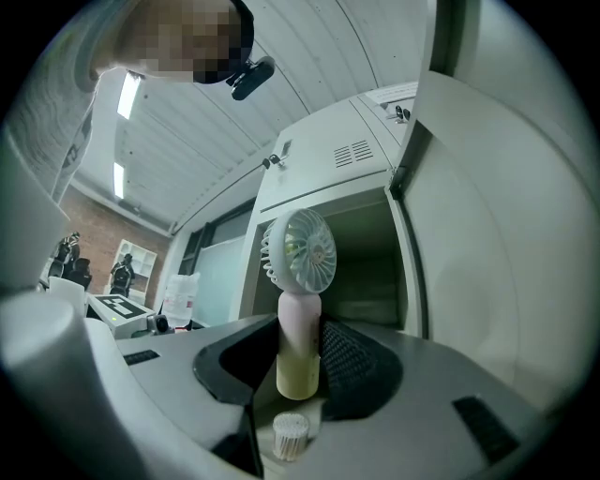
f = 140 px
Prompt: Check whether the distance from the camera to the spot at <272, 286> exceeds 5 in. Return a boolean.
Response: True

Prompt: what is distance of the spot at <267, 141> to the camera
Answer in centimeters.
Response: About 156 cm

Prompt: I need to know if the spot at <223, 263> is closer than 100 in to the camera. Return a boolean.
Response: True

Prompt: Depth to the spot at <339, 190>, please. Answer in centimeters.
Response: About 21 cm

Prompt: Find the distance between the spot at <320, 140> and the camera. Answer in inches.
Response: About 12 in

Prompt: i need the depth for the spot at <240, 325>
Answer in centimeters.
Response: About 8 cm

